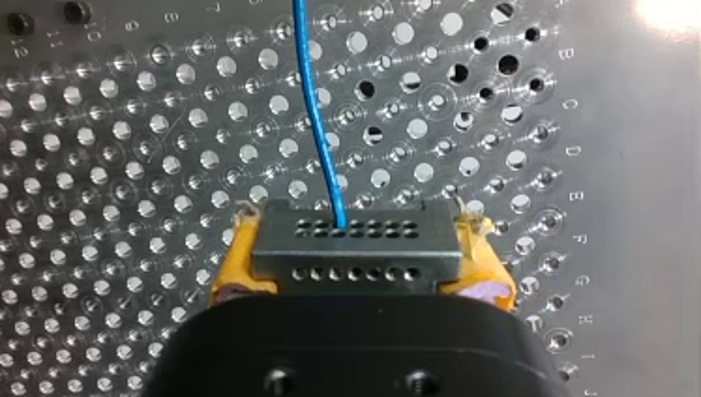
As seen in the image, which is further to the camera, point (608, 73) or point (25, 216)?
point (25, 216)

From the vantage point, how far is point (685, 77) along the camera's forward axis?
0.242 m

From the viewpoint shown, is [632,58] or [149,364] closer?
[632,58]

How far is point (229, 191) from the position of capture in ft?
0.906

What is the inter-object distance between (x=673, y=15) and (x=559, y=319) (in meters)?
0.150

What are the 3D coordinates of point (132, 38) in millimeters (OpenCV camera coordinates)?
(-100, -73, 262)

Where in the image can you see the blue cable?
(321, 132)

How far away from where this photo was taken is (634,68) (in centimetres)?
24.4

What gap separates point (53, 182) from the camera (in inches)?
11.55

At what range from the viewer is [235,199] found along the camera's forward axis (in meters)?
0.277

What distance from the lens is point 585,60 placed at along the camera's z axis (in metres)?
0.247

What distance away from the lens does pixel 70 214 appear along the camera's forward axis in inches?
11.73

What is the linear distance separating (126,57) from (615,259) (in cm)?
25.1

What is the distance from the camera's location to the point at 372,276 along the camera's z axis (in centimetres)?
11.5

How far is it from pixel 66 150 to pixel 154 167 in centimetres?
4.7

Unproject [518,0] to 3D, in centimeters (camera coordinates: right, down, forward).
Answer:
(7.2, -8.5, 24.5)

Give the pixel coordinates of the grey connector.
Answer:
[353,244]

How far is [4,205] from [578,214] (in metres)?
0.294
